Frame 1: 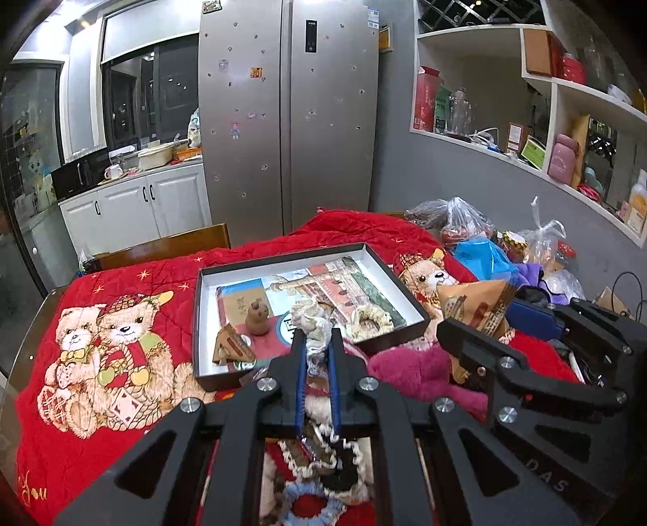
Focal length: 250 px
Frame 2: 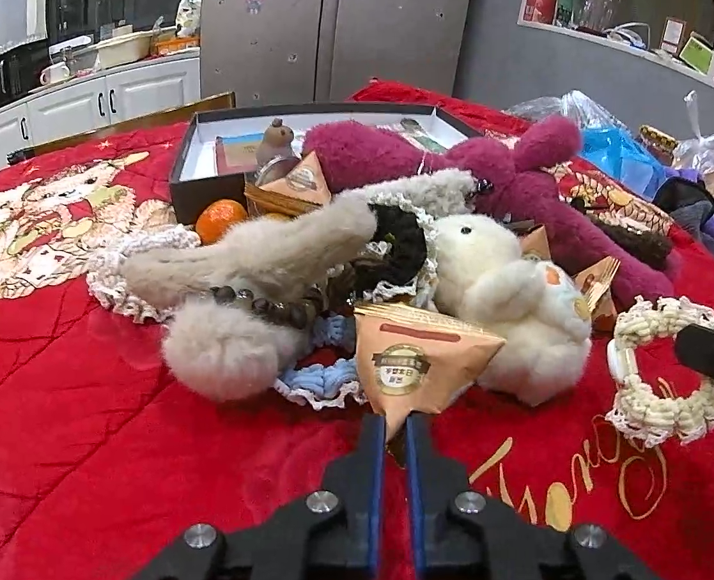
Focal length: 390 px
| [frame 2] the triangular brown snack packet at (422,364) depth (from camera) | 5.1 inches |
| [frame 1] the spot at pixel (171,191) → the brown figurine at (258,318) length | 60.0 inches |
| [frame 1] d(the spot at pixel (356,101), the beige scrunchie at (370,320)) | 45.9 inches |
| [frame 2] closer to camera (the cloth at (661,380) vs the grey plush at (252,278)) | the grey plush |
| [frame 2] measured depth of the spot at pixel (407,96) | 22.8 inches |
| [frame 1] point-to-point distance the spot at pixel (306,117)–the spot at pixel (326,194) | 17.1 inches |
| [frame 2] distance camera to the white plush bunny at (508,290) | 5.9 inches |
